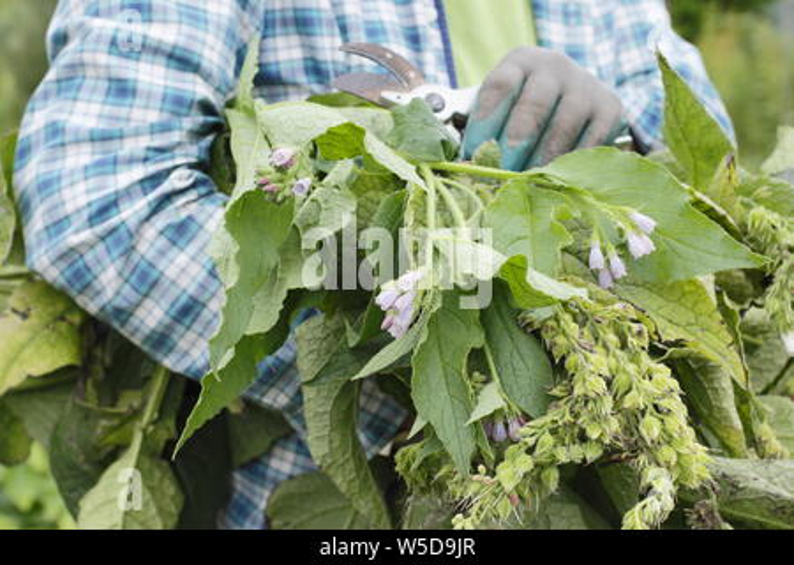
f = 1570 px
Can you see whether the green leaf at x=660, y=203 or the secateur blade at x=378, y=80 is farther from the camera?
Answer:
the secateur blade
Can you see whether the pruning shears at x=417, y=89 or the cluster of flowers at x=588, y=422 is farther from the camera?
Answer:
the pruning shears
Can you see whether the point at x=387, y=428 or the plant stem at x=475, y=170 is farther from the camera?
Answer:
the point at x=387, y=428
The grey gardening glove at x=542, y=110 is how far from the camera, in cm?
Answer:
106.4 centimeters
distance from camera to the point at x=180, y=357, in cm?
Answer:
107.0 centimeters
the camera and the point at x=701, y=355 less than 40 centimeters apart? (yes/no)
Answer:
no
